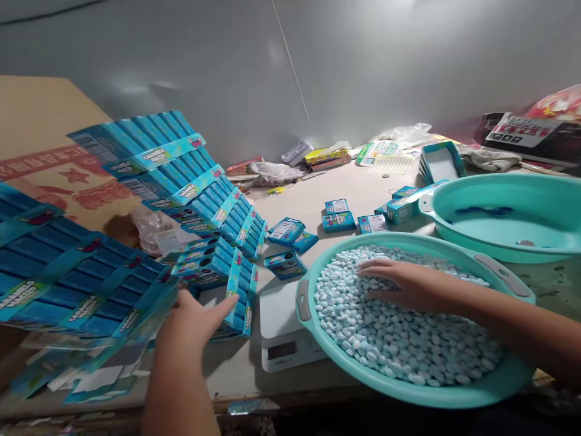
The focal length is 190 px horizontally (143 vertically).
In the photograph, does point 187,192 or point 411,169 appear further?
point 411,169

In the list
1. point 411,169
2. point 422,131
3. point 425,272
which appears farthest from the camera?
point 422,131

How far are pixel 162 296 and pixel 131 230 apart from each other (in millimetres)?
385

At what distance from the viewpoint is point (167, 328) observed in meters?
0.295

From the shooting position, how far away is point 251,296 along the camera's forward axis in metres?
0.474

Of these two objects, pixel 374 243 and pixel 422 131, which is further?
pixel 422 131

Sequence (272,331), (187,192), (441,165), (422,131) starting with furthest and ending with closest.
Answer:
(422,131) → (441,165) → (187,192) → (272,331)

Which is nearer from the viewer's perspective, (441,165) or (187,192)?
(187,192)

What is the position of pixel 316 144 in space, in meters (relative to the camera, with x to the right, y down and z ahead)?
(0.143, -0.531, 1.033)

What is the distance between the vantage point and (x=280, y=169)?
979mm

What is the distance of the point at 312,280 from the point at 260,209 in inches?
23.89

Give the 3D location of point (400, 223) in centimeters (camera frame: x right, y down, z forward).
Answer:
(32.0, 2.2, 52.5)

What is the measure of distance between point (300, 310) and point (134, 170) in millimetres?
435

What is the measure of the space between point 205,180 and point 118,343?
50.9 centimetres

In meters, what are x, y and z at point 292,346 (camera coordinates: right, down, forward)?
(0.005, 0.307, 0.345)

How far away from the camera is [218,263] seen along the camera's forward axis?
0.398 meters

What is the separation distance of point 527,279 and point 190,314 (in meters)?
0.593

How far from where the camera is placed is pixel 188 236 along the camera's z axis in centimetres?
65.3

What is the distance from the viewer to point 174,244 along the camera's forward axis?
695 mm

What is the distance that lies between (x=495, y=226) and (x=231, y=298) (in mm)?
624

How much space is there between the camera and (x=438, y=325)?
23.5cm

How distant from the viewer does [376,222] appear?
528 mm

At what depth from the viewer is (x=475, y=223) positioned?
43.5 centimetres
